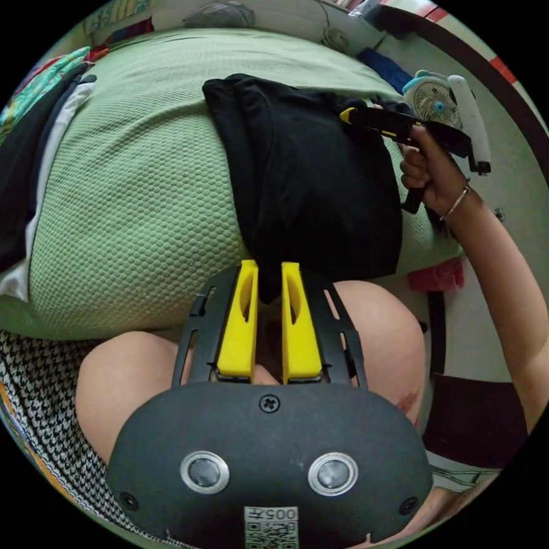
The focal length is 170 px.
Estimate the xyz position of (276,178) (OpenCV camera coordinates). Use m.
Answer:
(0.003, -0.109, 0.181)

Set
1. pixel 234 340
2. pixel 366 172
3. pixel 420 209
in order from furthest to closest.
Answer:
pixel 420 209
pixel 366 172
pixel 234 340

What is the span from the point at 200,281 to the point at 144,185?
136mm

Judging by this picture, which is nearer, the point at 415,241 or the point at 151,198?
the point at 151,198

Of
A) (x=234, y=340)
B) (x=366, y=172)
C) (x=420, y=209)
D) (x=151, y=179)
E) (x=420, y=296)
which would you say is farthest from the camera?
(x=420, y=296)

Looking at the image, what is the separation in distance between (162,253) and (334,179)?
0.740 feet

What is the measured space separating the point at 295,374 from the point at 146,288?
184 millimetres

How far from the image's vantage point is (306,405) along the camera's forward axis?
0.047 metres

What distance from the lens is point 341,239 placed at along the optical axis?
8.09 inches

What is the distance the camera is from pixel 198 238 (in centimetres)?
17.4

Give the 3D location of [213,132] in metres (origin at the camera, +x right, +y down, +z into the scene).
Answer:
(-0.084, -0.196, 0.183)

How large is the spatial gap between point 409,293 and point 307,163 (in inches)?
49.32

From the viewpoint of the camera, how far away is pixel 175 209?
16.7 centimetres

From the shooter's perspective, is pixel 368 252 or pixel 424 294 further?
pixel 424 294

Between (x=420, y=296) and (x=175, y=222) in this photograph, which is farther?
(x=420, y=296)

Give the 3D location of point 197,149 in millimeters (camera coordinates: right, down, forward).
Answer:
(-98, -159, 174)

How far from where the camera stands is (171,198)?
0.542 ft

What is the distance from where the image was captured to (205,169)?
6.87 inches

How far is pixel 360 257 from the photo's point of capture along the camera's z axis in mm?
220

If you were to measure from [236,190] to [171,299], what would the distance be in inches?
5.66

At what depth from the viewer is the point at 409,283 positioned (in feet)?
3.326

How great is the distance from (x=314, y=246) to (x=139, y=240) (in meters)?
0.202

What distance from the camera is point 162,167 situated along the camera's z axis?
0.529ft
